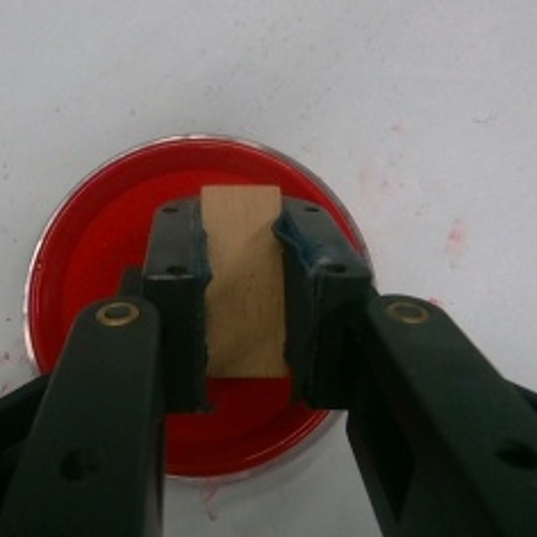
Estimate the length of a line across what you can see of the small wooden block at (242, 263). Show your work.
Real span: about 3.9 cm
Edges: (240, 186), (246, 375)
Span in pixels = sqrt((246 - 240)^2 + (375 - 186)^2) = 189 px
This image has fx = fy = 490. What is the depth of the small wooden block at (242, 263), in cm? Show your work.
Depth = focal length * real span / span in pixels = 490 * 3.9 / 189 = 10.1 cm
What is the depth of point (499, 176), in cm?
12.5
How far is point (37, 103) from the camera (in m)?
0.134
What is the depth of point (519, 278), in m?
0.121
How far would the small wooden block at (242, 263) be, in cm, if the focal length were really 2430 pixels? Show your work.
Depth = focal length * real span / span in pixels = 2430 * 3.9 / 189 = 50.1 cm
